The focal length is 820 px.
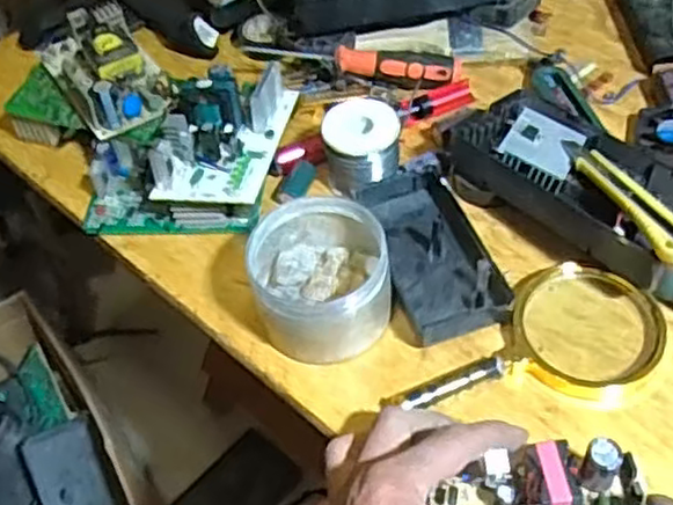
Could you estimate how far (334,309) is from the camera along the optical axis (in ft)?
1.54

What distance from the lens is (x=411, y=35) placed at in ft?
2.14

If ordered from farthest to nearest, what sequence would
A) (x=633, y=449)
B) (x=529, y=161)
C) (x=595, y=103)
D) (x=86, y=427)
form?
(x=86, y=427) > (x=595, y=103) > (x=529, y=161) > (x=633, y=449)

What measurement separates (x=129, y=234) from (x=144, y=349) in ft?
1.88

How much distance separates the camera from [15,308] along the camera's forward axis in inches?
39.76

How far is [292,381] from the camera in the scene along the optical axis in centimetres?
49.3

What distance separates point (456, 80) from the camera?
0.62m

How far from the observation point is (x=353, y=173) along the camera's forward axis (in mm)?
554

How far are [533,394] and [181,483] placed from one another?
66.4cm

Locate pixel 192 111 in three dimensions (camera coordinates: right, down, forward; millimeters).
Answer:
(-99, -97, 566)

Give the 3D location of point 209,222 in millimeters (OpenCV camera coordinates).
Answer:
(-88, -20, 569)

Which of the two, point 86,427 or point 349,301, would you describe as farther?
point 86,427

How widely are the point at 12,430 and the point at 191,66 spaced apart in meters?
0.50

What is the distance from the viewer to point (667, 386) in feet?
1.54

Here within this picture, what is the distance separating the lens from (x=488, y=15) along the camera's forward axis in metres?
0.65

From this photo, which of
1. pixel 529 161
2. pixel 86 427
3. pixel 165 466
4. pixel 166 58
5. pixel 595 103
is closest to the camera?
pixel 529 161

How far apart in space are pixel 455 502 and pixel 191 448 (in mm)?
667

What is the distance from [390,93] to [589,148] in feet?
0.54

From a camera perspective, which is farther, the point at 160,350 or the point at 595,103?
the point at 160,350

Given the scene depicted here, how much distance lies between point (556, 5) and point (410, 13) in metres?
0.14

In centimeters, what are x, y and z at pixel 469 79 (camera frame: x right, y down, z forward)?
(10.6, -13.8, 64.7)

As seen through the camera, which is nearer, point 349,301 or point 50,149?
point 349,301

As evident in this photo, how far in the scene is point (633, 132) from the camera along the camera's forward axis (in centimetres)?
58.7
